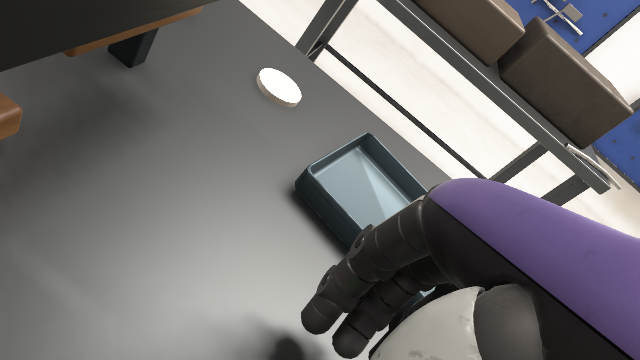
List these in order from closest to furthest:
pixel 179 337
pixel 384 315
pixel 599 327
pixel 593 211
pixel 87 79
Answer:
pixel 599 327 < pixel 179 337 < pixel 384 315 < pixel 87 79 < pixel 593 211

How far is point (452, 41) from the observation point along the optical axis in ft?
5.212

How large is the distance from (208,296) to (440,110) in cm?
312.5

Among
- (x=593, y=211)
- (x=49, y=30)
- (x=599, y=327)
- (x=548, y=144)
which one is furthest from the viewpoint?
(x=593, y=211)

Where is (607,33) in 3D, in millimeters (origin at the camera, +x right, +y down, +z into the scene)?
(2001, -1020, 2992)

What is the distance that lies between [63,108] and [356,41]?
2.953 metres

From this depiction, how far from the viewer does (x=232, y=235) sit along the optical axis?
0.356 meters

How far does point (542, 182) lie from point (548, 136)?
223.1 centimetres

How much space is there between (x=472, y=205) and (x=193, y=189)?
0.844ft

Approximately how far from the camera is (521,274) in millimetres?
122

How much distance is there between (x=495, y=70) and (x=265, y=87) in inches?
57.39

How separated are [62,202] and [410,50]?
362.7cm

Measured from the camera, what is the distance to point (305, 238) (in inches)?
15.88

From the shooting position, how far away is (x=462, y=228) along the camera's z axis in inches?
6.34

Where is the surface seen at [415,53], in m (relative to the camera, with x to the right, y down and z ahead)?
(0.803, -1.064, 3.616)

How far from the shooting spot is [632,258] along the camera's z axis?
0.330 feet

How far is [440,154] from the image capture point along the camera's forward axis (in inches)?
106.19

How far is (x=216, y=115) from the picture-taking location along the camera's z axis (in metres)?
0.441

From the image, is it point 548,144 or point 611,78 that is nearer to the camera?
point 548,144

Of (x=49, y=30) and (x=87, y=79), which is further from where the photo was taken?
(x=87, y=79)

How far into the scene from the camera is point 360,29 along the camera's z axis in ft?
10.881

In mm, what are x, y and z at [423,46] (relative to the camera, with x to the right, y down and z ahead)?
(859, -1108, 3568)

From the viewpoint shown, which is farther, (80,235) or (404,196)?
(404,196)
